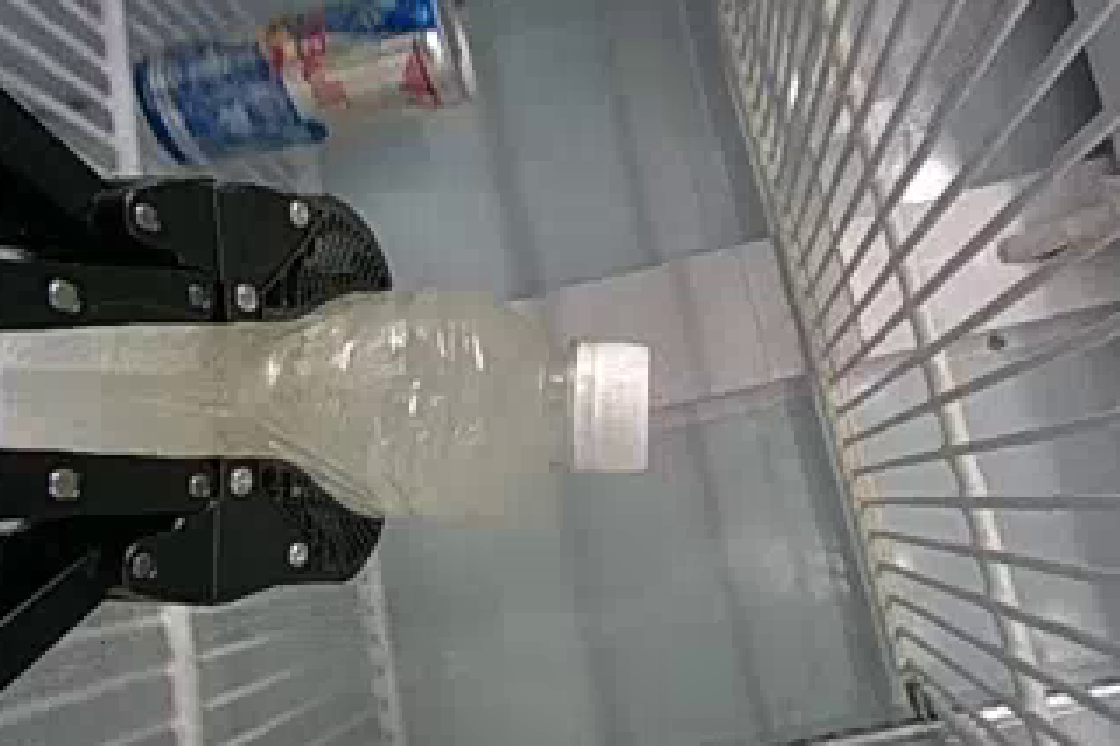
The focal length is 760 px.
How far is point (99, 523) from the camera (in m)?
0.123
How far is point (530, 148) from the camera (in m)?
0.486
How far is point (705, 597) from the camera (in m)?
0.440
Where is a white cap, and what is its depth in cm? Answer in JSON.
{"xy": [610, 362], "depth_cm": 16.5}
